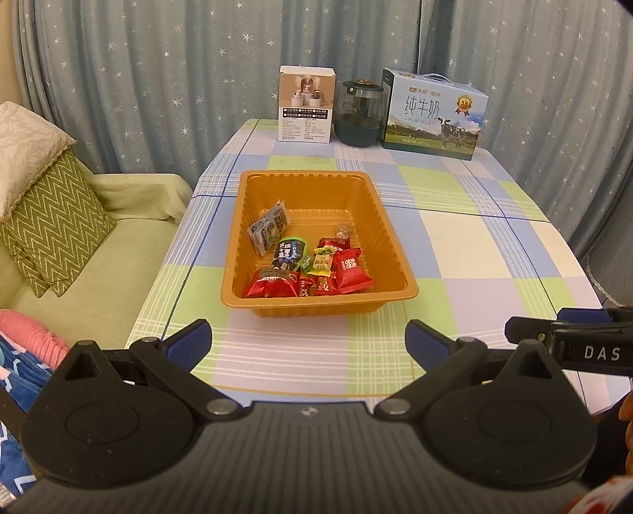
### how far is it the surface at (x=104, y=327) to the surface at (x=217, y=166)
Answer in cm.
Best guess: 54.3 cm.

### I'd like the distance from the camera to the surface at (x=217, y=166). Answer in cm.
61.8 cm or so.

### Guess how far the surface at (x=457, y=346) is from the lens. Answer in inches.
It's about 3.6 in away.

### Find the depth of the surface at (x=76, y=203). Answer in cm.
77.5 cm, roughly.

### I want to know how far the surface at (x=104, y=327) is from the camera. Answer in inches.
Roughly 25.9 in from the viewpoint.

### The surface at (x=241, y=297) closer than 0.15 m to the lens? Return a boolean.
False

